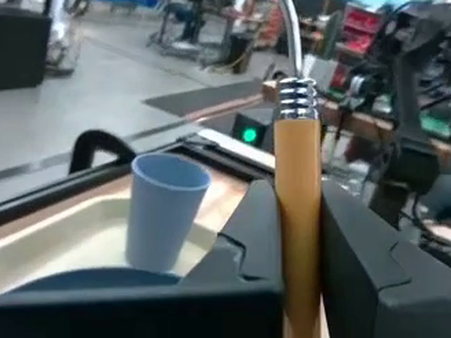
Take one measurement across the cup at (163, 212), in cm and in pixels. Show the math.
Actual span ≈ 6.3 cm
Endpoints: (131, 210), (196, 215)
Span in pixels = √((196 - 131)² + (215 - 210)²) = 65 px
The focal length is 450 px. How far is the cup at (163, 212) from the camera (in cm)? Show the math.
Depth = focal length · actual span / span in pixels = 450 · 6.3 / 65 = 43.6 cm
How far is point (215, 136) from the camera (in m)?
0.894
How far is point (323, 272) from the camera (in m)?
0.097
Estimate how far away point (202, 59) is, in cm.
573.4
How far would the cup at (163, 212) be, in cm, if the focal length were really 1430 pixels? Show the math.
Depth = focal length · actual span / span in pixels = 1430 · 6.3 / 65 = 138.6 cm
